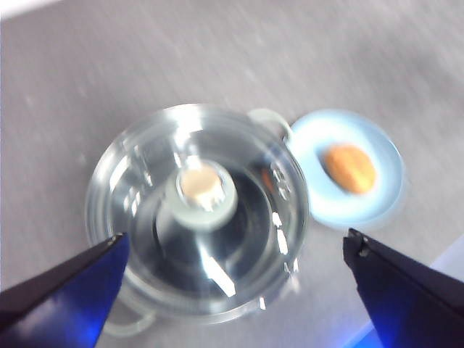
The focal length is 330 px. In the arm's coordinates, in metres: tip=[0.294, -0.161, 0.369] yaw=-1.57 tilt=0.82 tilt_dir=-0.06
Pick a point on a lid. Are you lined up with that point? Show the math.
Lid: pixel (195, 211)
Where the gripper would land, going straight down: (224, 300)
Offset right in the picture ≈ -0.030 m
Offset up in the picture ≈ 0.074 m
Picture right, in the arm's axes = (cos(yaw), sin(yaw)) = (cos(-1.57), sin(-1.57)) = (0.001, -1.000)
Picture up, in the arm's axes = (-sin(yaw), cos(yaw)) = (1.000, 0.001)
Move = offset right × picture right + offset up × picture up = -0.030 × (0.001, -1.000) + 0.074 × (1.000, 0.001) = (0.074, 0.030) m
New position = tip + move = (0.294, -0.161) + (0.074, 0.030) = (0.368, -0.131) m
Length of the move = √(0.074² + 0.030²) = 0.080 m
Lined up (within 0.02 m)? 0.080 ≥ 0.02, so no
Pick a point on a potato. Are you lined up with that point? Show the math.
Potato: pixel (349, 167)
Where the gripper would land, going straight down: (224, 300)
Offset right in the picture ≈ 0.187 m
Offset up in the picture ≈ 0.194 m
Picture right, in the arm's axes = (cos(yaw), sin(yaw)) = (cos(-1.57), sin(-1.57)) = (0.001, -1.000)
Picture up, in the arm's axes = (-sin(yaw), cos(yaw)) = (1.000, 0.001)
Move = offset right × picture right + offset up × picture up = 0.187 × (0.001, -1.000) + 0.194 × (1.000, 0.001) = (0.194, -0.187) m
New position = tip + move = (0.294, -0.161) + (0.194, -0.187) = (0.488, -0.348) m
Length of the move = √(0.194² + (-0.187)²) = 0.269 m
Lined up (within 0.02 m)? 0.269 ≥ 0.02, so no
